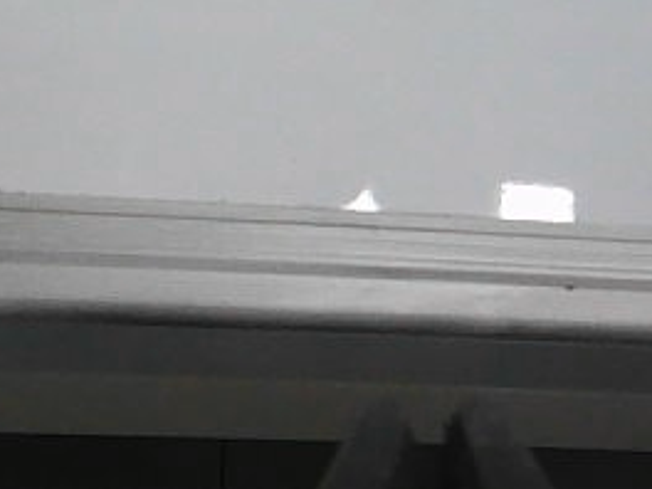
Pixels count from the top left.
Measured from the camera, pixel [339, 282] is 20.5 cm away.
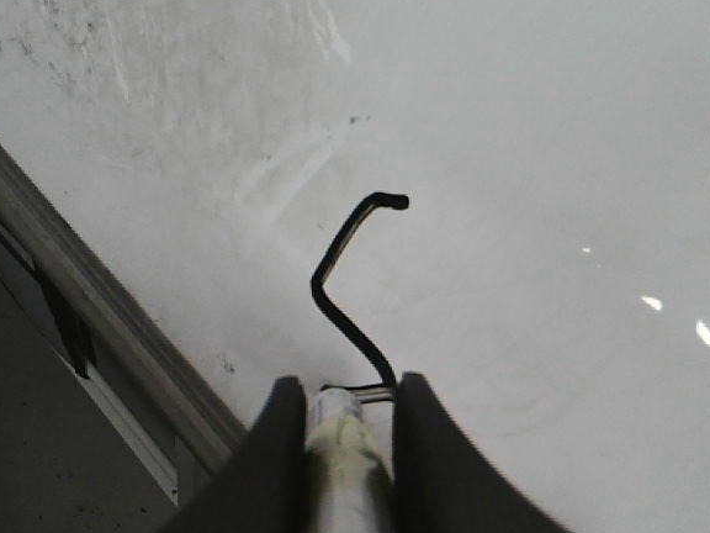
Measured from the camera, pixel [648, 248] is 15.1 cm away.
